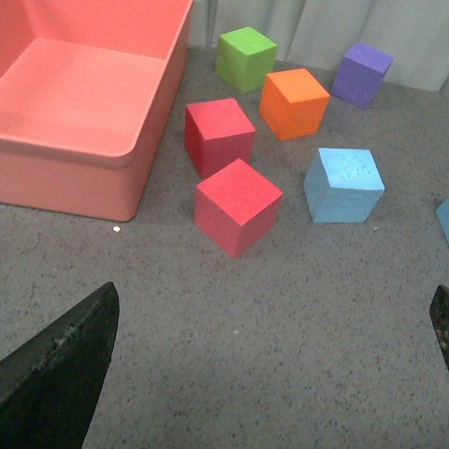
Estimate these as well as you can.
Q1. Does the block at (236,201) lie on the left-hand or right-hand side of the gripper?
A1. left

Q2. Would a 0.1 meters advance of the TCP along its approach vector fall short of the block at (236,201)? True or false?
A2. True

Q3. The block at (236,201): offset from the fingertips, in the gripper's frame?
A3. 0.011 meters to the left, then 0.080 meters down, then 0.228 meters forward

